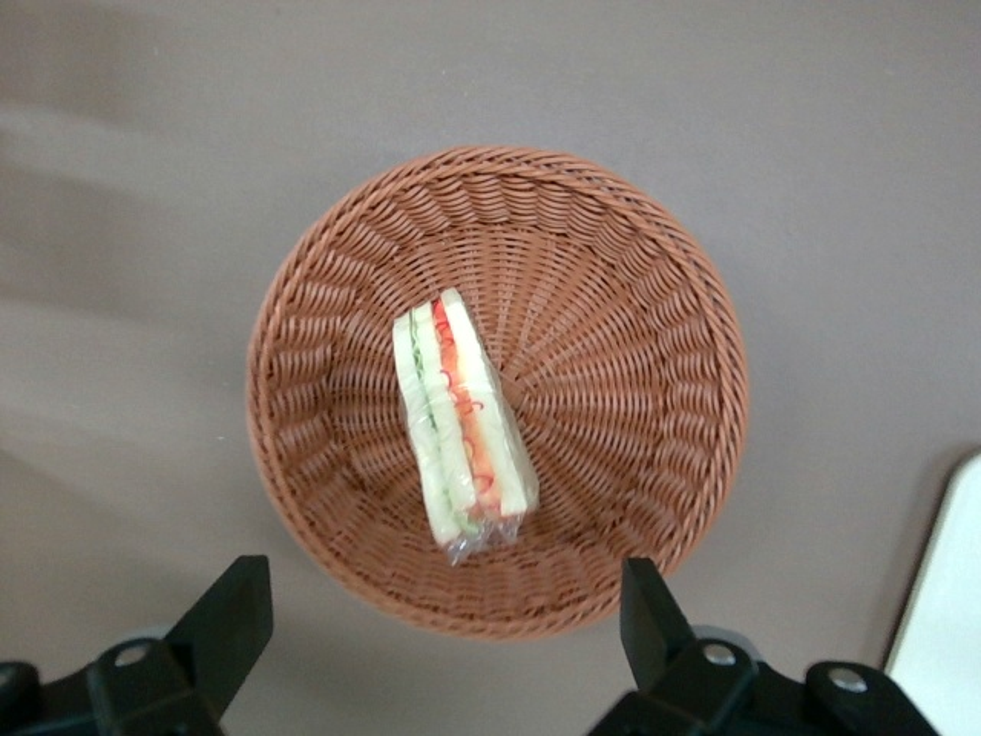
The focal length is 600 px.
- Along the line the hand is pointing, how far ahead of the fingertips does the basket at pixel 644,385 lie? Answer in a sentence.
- Along where the gripper points, the separation between its tips and the basket at pixel 644,385 is 22.4 cm.
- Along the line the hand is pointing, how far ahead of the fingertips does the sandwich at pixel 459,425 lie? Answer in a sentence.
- Along where the gripper points, the separation between its tips and the sandwich at pixel 459,425 is 14.0 cm.
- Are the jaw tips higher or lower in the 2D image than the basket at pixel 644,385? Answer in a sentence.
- In the 2D image, the jaw tips appear lower than the basket at pixel 644,385.
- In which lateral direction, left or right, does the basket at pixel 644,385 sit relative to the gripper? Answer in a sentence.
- To bring the tool in line with the basket at pixel 644,385, nudge it right.
